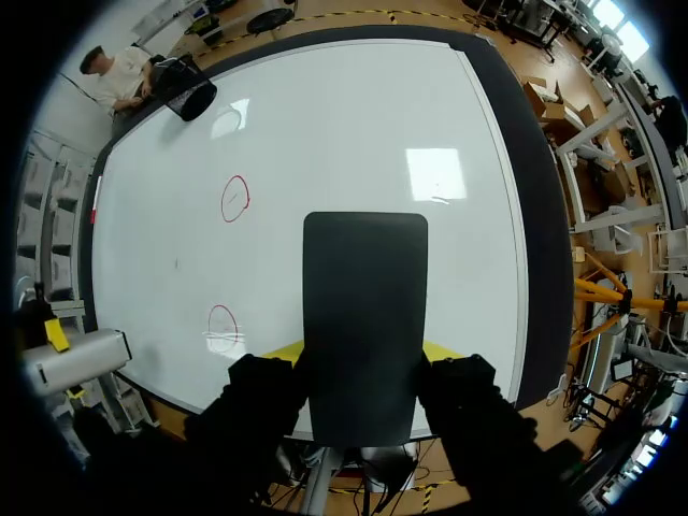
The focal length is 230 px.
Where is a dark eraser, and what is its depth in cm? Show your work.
Pixel: (366, 324)
Endpoints: (303, 327), (423, 334)
Size in pixels = √((423 - 303)² + (334 - 327)²) = 120 px
Actual size ≈ 5.0 cm
Depth = focal length · actual size / size in pixels = 230 · 5.0 / 120 = 9.6 cm
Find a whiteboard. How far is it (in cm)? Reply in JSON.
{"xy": [376, 129], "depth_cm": 23.2}
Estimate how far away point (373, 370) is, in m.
0.090
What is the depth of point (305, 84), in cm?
24.2
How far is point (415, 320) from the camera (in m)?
0.090
